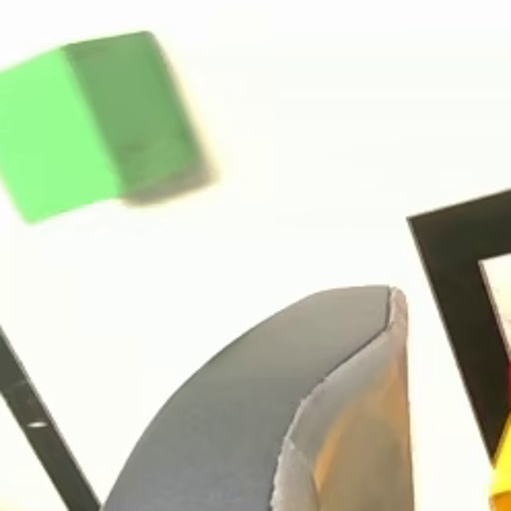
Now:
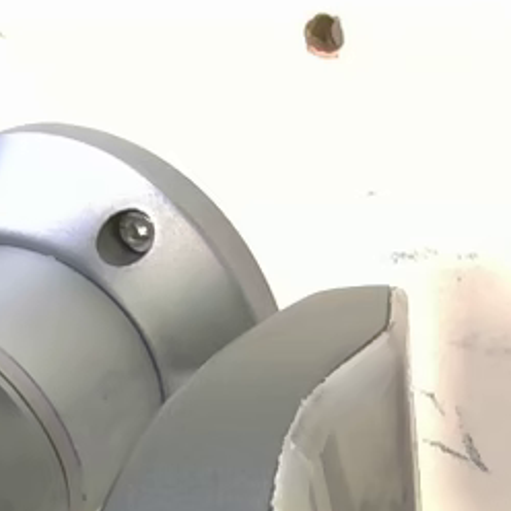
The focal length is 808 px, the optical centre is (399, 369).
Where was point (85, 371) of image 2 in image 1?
out of view
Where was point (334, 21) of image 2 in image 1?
out of view
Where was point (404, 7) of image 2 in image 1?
out of view
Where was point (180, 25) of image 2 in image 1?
out of view
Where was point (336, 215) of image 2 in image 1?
out of view
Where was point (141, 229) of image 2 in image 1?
out of view
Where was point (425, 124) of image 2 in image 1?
out of view
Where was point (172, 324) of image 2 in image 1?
out of view
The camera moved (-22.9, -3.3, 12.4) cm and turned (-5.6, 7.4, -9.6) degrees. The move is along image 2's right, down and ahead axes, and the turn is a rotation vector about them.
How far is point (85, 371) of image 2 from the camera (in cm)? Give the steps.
Same point in image 1: out of view, so can't triangulate
Depth: about 16.3 cm
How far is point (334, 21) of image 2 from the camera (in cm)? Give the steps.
Same point in image 1: out of view, so can't triangulate
Depth: about 15.8 cm
